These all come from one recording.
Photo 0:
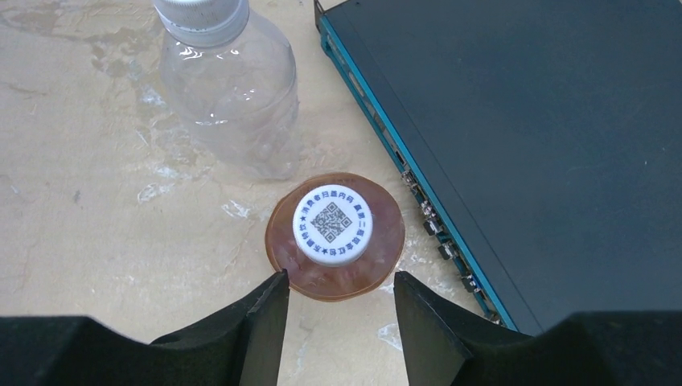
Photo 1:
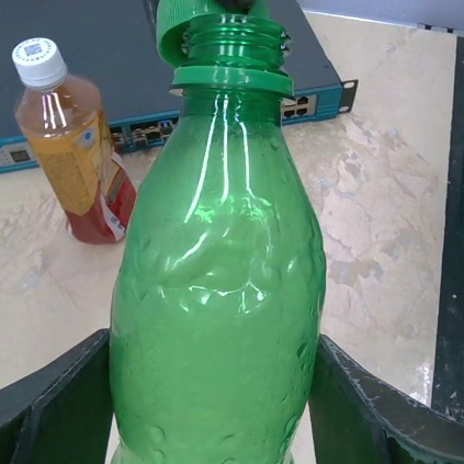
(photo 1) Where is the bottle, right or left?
left
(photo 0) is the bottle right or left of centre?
left
